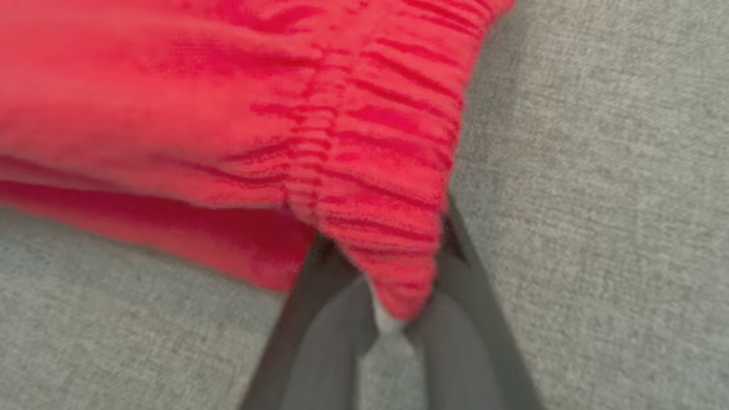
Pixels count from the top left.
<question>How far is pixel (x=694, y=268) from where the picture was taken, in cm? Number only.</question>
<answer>11</answer>
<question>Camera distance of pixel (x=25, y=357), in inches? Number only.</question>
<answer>5</answer>
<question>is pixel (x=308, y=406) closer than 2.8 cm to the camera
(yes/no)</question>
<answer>no</answer>
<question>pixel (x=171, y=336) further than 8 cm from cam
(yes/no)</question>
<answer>yes</answer>
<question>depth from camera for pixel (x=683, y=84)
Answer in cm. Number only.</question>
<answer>12</answer>
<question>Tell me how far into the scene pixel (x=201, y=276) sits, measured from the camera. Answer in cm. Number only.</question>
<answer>13</answer>
